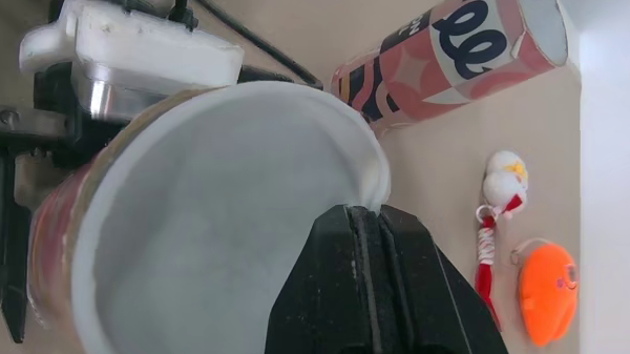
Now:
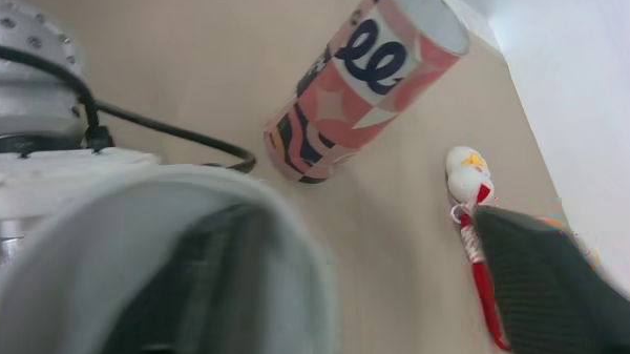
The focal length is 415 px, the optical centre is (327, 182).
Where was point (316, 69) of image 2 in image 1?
[409, 32]
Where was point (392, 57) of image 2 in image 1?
[489, 45]
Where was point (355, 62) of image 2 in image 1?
[450, 38]
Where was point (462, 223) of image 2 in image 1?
[484, 223]
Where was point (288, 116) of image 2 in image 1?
[364, 67]
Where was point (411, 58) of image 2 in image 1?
[507, 52]
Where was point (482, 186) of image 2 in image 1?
[516, 196]
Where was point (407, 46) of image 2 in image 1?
[509, 40]
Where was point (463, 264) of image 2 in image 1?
[471, 261]
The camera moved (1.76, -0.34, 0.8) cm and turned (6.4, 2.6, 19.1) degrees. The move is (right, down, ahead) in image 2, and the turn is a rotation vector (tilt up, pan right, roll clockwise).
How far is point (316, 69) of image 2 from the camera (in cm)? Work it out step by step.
In image 1: (409, 32)
Lens distortion: small
With the camera's turn undone = (409, 32) rotated by (-6.4, -2.6, -19.1) degrees = (344, 68)
Shift in x = 344 - 316 = 28 px
Pixels from centre = 344 - 327 = 17 px
Depth = (focal length × move right - pixels from centre × move ahead) / shift = (415 × 1.76 - 17 × 0.8) / 28 = (730.4 - 13.6) / 28 = 716.8 / 28 = 25.6 cm
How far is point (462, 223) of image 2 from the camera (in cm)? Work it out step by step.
In image 1: (484, 223)
Lens distortion: small
With the camera's turn undone = (484, 223) rotated by (-6.4, -2.6, -19.1) degrees = (477, 218)
Shift in x = 477 - 462 = 15 px
Pixels from centre = 477 - 327 = 150 px
Depth = (focal length × move right - pixels from centre × move ahead) / shift = (415 × 1.76 - 150 × 0.8) / 15 = (730.4 - 120) / 15 = 610.4 / 15 = 40.7 cm
